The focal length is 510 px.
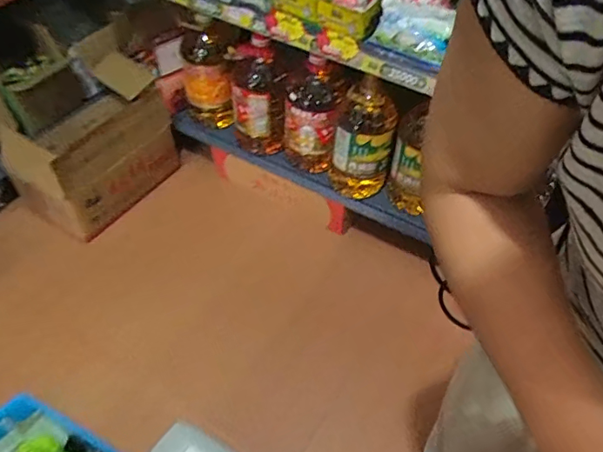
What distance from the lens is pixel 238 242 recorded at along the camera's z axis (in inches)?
60.84

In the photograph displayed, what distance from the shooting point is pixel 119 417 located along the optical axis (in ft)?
4.34

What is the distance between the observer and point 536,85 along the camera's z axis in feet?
0.78

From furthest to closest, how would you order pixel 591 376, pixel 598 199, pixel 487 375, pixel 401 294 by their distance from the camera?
1. pixel 401 294
2. pixel 487 375
3. pixel 591 376
4. pixel 598 199

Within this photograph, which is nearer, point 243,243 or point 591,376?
point 591,376

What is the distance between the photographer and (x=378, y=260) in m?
1.42

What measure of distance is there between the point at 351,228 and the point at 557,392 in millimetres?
1165

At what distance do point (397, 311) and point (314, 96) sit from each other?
60.0 centimetres

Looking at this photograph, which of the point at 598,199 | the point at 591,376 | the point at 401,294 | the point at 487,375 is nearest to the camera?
the point at 598,199

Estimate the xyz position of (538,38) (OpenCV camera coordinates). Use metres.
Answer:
(0.103, -0.082, 0.217)

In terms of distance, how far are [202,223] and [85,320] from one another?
16.62 inches

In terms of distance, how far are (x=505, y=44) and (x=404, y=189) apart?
3.522ft

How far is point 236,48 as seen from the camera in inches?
51.48

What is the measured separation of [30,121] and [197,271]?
62.3cm

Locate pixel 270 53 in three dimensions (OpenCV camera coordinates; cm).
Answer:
(-7.8, -43.8, 130.8)

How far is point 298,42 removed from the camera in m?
1.18

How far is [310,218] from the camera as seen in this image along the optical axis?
4.919 feet

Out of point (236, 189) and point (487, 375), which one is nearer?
point (487, 375)

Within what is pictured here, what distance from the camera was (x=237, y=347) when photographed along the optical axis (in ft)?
4.75

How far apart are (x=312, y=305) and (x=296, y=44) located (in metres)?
0.68

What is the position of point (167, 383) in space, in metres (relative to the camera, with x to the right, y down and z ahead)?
(-0.354, 0.420, 1.388)

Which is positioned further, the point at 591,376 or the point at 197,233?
the point at 197,233

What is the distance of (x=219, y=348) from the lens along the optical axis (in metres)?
1.44
